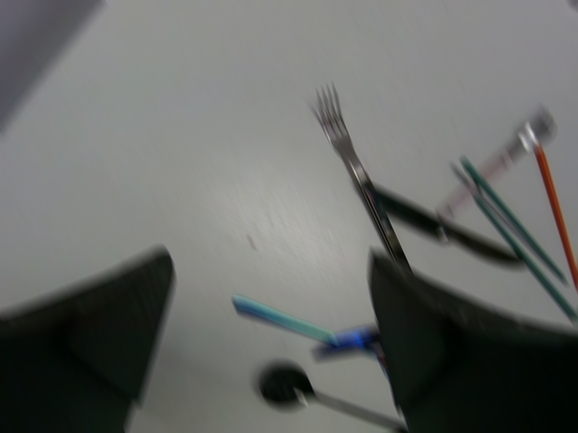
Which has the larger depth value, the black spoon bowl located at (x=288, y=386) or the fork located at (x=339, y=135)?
The fork.

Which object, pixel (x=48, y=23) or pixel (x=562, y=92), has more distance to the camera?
Pixel (x=562, y=92).

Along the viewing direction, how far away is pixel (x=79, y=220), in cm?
32.7 centimeters.

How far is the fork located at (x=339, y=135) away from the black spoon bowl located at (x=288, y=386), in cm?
25.7 centimeters.

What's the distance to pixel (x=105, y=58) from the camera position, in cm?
35.3 centimeters.

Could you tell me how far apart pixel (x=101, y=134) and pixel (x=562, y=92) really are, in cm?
55.0 centimeters.

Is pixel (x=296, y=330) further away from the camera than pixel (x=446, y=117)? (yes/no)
No.

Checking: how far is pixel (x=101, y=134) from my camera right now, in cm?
34.1 centimeters.

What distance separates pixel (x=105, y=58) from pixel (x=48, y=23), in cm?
6.7 centimeters.

